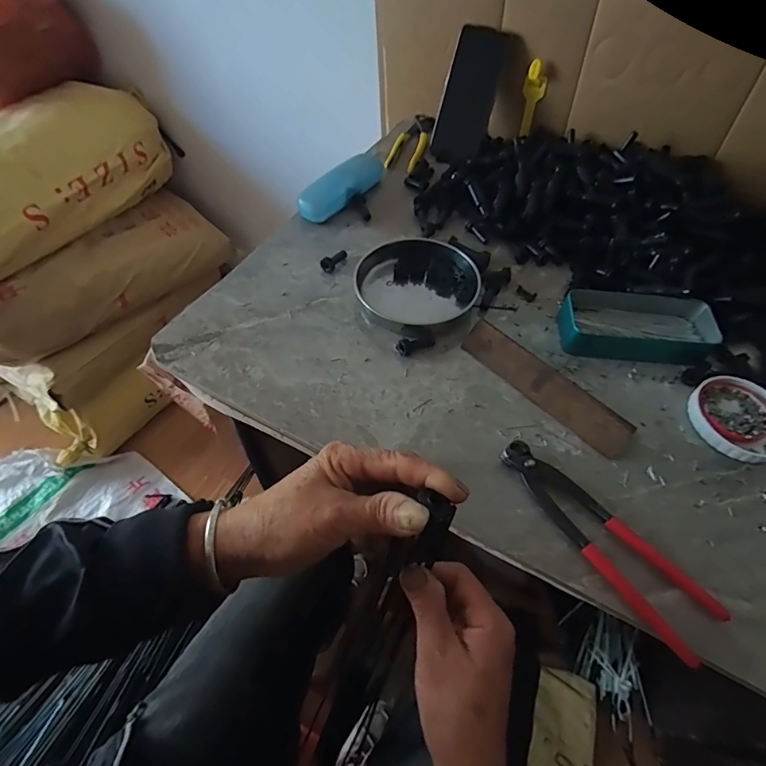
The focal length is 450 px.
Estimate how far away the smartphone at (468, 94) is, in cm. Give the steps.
Edge pixels: (492, 28), (450, 164)
True size across the view: about 21.3 cm
Apparent size = sqrt((492 - 450)^2 + (164 - 28)^2) = 142 px
Depth = focal length * true size / apparent size = 450 * 21.3 / 142 = 67.5 cm
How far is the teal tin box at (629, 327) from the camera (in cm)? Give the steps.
Edge pixels: (556, 322), (722, 335)
True size across the view: about 18.0 cm
Apparent size = sqrt((722 - 556)^2 + (335 - 322)^2) = 167 px
Depth = focal length * true size / apparent size = 450 * 18.0 / 167 = 48.5 cm
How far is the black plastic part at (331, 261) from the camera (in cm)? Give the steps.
Edge pixels: (344, 250), (323, 271)
True size across the view: about 3.7 cm
Apparent size = sqrt((344 - 323)^2 + (271 - 250)^2) = 30 px
Depth = focal length * true size / apparent size = 450 * 3.7 / 30 = 55.5 cm
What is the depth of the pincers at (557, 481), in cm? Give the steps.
Edge pixels: (500, 459), (687, 646)
True size across the view: about 21.5 cm
Apparent size = sqrt((687 - 500)^2 + (646 - 459)^2) = 264 px
Depth = focal length * true size / apparent size = 450 * 21.5 / 264 = 36.6 cm
